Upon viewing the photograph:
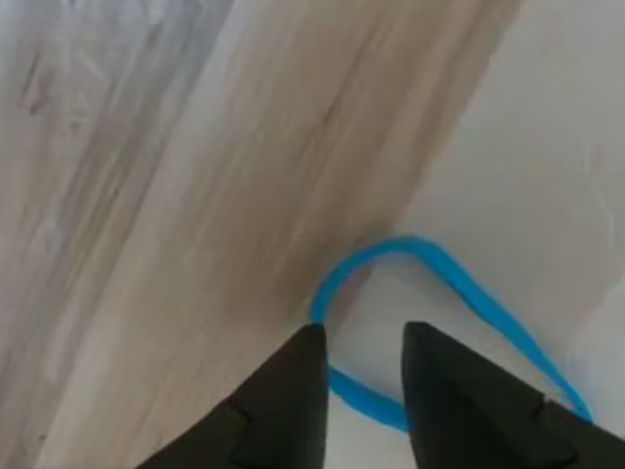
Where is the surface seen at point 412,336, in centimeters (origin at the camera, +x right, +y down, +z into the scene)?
(1.7, 1.7, 9.9)

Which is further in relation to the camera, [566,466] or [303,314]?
[303,314]

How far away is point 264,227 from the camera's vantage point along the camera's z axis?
112 mm

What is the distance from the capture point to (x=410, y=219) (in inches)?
4.42

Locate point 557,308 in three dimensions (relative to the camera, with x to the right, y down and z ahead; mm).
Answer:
(48, 15, 118)

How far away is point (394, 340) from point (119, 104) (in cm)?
6.8

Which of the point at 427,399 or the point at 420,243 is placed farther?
the point at 420,243

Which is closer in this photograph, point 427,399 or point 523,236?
point 427,399

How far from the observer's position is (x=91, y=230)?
112 mm

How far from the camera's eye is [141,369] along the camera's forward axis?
120 millimetres

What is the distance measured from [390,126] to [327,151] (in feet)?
0.039

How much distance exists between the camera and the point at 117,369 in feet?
0.394

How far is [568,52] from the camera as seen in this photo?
0.104m

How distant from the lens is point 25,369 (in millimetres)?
120

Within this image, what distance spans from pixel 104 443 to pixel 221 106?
7.4 cm

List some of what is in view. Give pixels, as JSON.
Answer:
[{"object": "blue rubber band", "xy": [462, 284]}]

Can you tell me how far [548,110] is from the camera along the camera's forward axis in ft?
0.351

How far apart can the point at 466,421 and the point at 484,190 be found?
0.052 m
